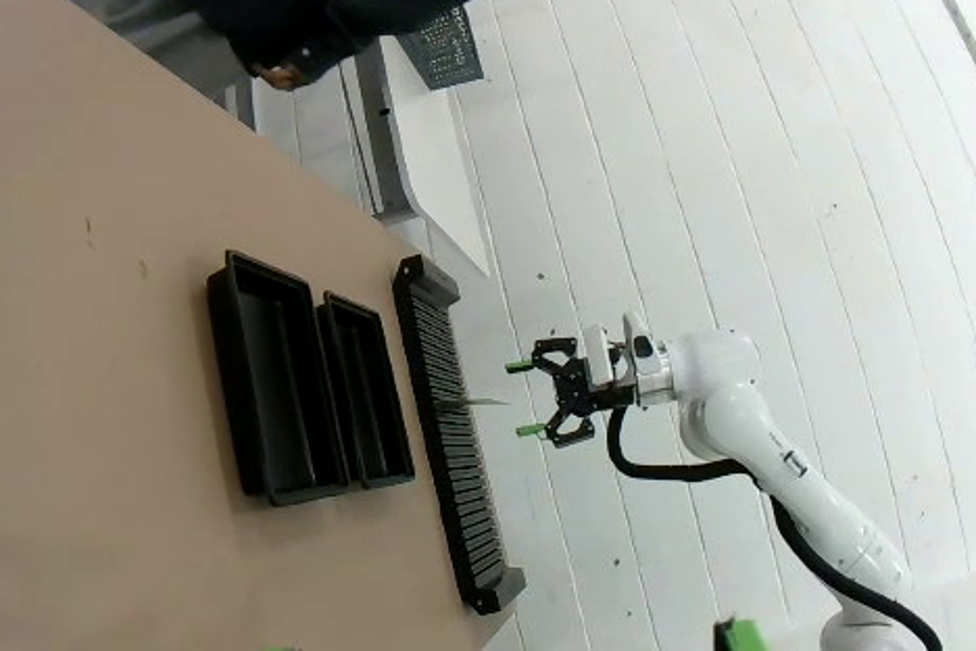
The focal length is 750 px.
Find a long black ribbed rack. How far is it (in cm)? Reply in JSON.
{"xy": [422, 288], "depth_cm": 100.7}
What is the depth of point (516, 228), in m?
2.20
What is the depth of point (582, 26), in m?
2.21
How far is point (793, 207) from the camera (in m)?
2.04
